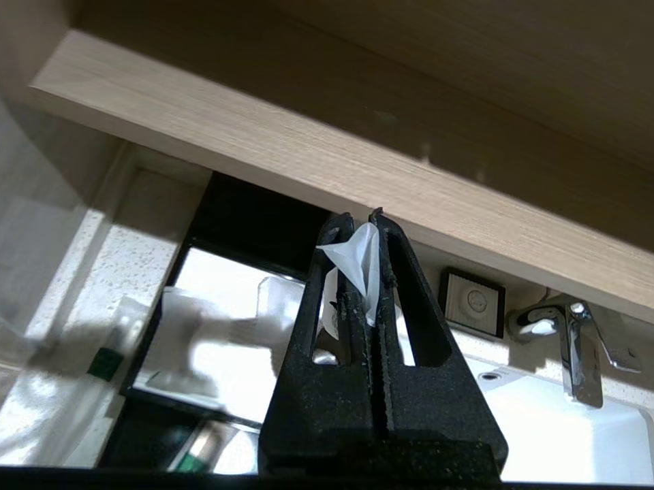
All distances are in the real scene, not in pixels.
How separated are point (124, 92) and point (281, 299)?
0.853ft

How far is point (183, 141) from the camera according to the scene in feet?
0.792

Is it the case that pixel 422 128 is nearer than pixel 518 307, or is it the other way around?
pixel 422 128

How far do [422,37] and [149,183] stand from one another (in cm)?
37.6

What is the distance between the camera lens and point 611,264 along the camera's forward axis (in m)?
0.315

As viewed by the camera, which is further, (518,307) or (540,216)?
(518,307)

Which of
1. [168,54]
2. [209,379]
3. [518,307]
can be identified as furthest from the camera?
[518,307]

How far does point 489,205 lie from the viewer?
0.983 ft

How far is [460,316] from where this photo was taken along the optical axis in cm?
58.6

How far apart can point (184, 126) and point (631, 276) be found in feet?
1.049

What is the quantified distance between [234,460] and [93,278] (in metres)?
0.244

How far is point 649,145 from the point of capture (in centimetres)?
34.8

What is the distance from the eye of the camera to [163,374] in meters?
0.390

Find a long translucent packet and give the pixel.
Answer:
[357,263]

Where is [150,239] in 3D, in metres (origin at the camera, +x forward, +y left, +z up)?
(0.513, 0.207, 0.007)

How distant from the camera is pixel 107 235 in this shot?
500 millimetres

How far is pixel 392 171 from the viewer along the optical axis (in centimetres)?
28.3

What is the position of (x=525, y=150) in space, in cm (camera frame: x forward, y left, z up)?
(33.3, -14.9, 7.1)
